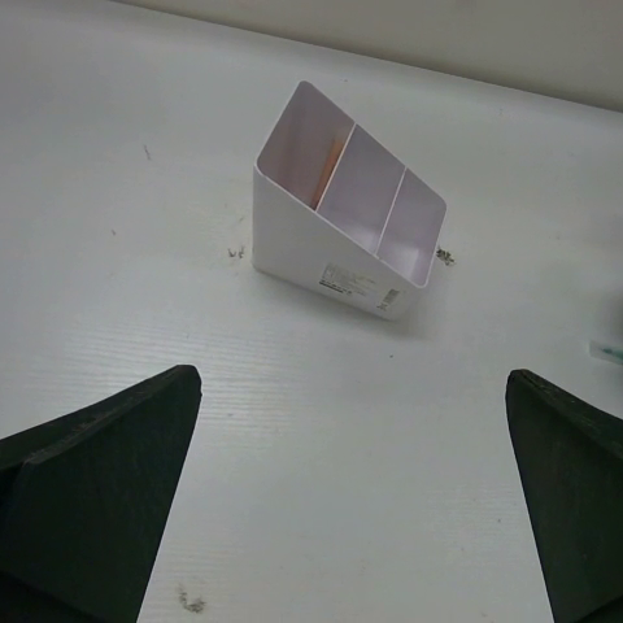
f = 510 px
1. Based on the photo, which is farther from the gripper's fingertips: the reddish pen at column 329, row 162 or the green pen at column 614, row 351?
green pen
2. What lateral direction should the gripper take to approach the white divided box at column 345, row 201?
left
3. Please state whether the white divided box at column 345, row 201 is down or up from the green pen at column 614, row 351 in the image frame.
up
